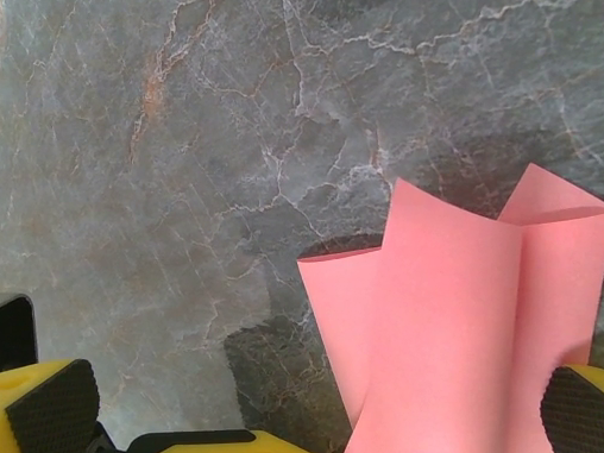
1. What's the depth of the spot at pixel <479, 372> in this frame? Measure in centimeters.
Approximately 9.1 cm
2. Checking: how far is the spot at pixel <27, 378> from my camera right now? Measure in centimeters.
Approximately 8.4 cm
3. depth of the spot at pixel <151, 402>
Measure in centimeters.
Approximately 22.4 cm
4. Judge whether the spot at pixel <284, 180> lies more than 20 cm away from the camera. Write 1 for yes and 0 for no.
0
